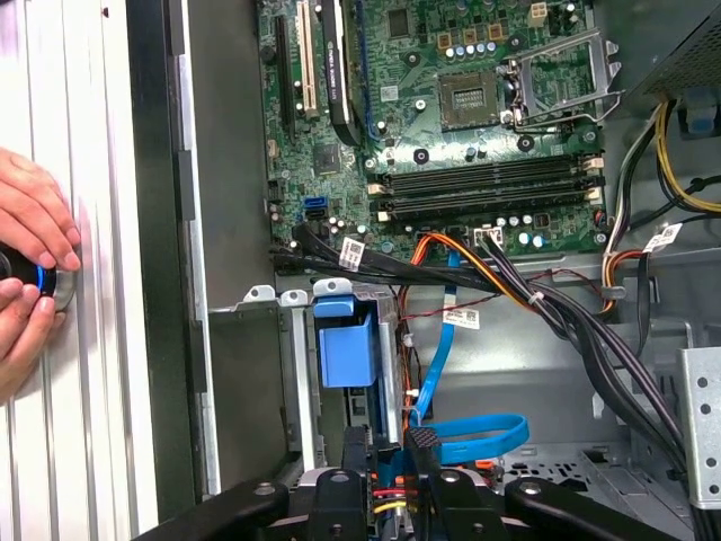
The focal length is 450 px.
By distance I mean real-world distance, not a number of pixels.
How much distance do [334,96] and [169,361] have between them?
0.595ft

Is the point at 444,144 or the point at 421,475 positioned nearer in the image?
the point at 421,475

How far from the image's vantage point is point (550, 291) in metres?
0.269

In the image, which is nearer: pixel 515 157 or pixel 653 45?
pixel 653 45

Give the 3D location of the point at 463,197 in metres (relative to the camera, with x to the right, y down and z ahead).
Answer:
(0.075, -0.055, 0.318)

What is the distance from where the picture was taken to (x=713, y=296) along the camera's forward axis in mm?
199

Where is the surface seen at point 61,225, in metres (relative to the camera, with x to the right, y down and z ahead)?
(-0.262, -0.044, 0.391)

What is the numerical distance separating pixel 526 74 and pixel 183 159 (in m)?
0.247

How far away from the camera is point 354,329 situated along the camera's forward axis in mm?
196

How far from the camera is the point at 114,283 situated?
1.300ft

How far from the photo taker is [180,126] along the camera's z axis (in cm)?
20.1

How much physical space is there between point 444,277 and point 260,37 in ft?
0.813

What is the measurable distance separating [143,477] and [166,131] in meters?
0.323

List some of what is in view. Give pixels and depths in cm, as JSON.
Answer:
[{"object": "blue plastic carrier", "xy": [345, 343], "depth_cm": 19.6}]

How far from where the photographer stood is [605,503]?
0.257 metres

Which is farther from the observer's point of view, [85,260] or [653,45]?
[85,260]

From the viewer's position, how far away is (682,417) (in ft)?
0.569

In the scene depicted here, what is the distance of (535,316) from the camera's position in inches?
13.15
